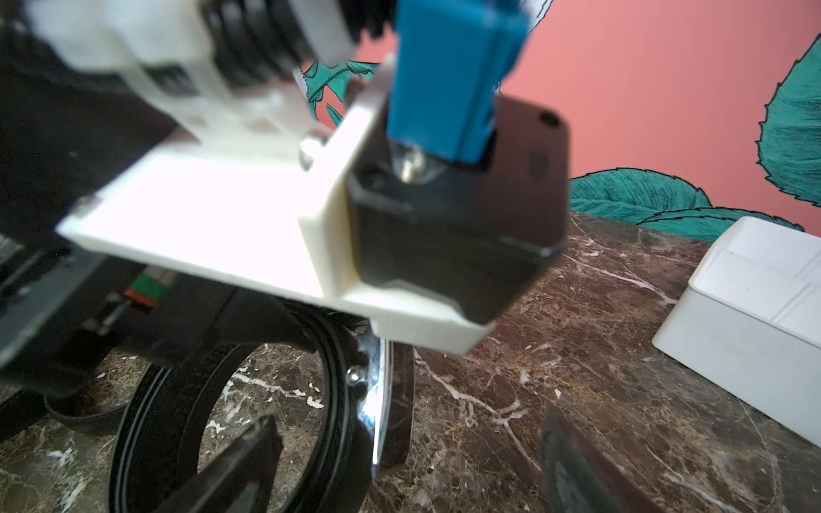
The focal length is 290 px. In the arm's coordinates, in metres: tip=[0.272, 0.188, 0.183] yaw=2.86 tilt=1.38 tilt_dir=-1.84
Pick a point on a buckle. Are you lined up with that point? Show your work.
Buckle: pixel (382, 400)
Where the gripper would land, going straight down: (408, 427)
Error right in the image ≈ -0.009 m
Error up in the image ≈ 0.006 m
Image right, in the arm's axes = (cos(yaw), sin(yaw)) = (cos(2.86), sin(2.86)) = (-0.961, 0.278)
Image up, in the arm's axes = (-sin(yaw), cos(yaw)) = (-0.278, -0.961)
Move = error right * image right + error up * image up = -0.009 * (-0.961, 0.278) + 0.006 * (-0.278, -0.961) = (0.007, -0.008) m
Goal = tip + move = (0.272, 0.188) + (0.007, -0.008) = (0.279, 0.180) m
Length of the move = sqrt(0.007^2 + (-0.008)^2) = 0.011 m
Lined up (within 0.02 m)? 0.011 < 0.02, so yes
